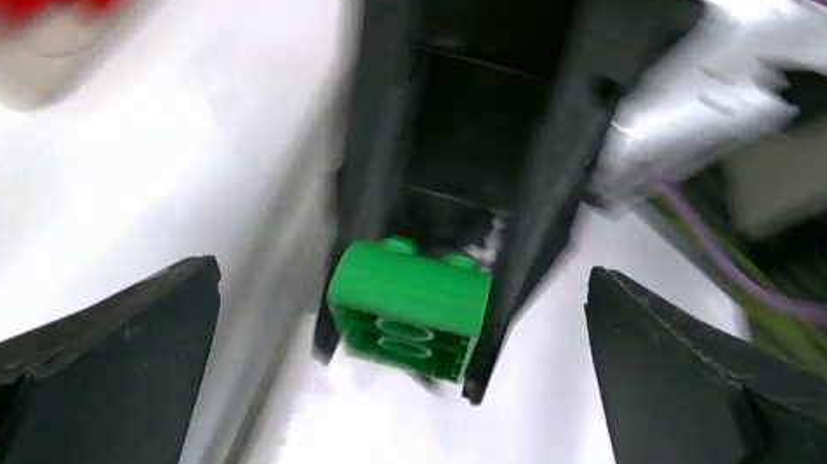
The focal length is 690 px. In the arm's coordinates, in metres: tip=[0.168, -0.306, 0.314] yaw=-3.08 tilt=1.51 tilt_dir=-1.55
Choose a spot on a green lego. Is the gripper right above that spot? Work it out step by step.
Green lego: pixel (410, 310)
Going straight down, the gripper lands at: (382, 288)
Error right in the picture ≈ 0.006 m
Error up in the picture ≈ -0.004 m
Picture right, in the arm's axes = (cos(yaw), sin(yaw)) = (cos(-3.08), sin(-3.08)) = (-0.998, -0.062)
Picture up, in the arm's axes = (-sin(yaw), cos(yaw)) = (0.062, -0.998)
Move = error right · picture right + error up · picture up = 0.006 · (-0.998, -0.062) + (-0.004) · (0.062, -0.998) = (-0.006, 0.004) m
Target = tip + move = (0.168, -0.306) + (-0.006, 0.004) = (0.162, -0.302) m
Distance to move = √((-0.006)² + 0.004²) = 0.007 m
Lined up (within 0.02 m)? 0.007 < 0.02, so yes
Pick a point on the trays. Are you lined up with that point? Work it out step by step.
Trays: pixel (26, 40)
Going straight down, the gripper lands at: (382, 288)
Error right in the picture ≈ -0.095 m
Error up in the picture ≈ 0.267 m
Picture right, in the arm's axes = (cos(yaw), sin(yaw)) = (cos(-3.08), sin(-3.08)) = (-0.998, -0.062)
Picture up, in the arm's axes = (-sin(yaw), cos(yaw)) = (0.062, -0.998)
Move = error right · picture right + error up · picture up = -0.095 · (-0.998, -0.062) + 0.267 · (0.062, -0.998) = (0.111, -0.261) m
Target = tip + move = (0.168, -0.306) + (0.111, -0.261) = (0.279, -0.567) m
Distance to move = √(0.111² + (-0.261)²) = 0.284 m
Lined up (within 0.02 m)? 0.284 ≥ 0.02, so no
